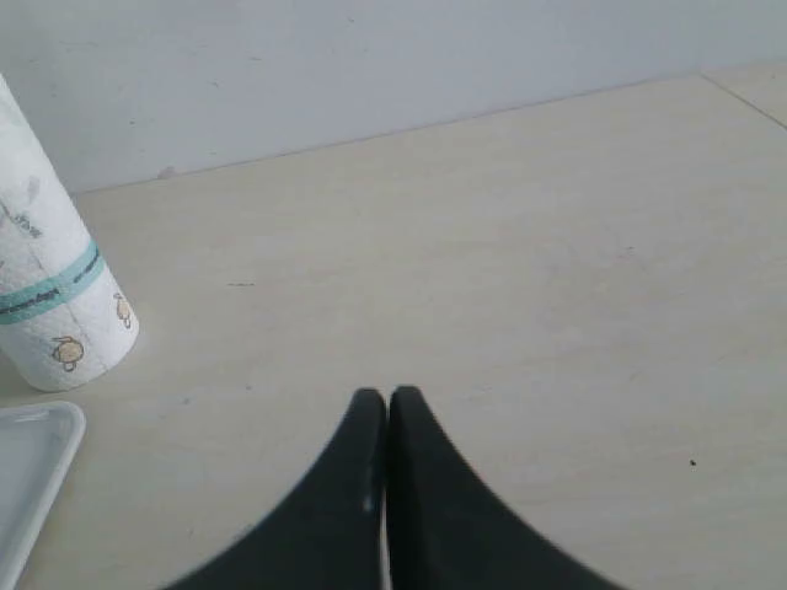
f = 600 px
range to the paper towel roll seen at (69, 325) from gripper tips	34.7 cm
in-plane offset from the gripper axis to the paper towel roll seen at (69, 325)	20.6 cm to the left, then 10.0 cm down
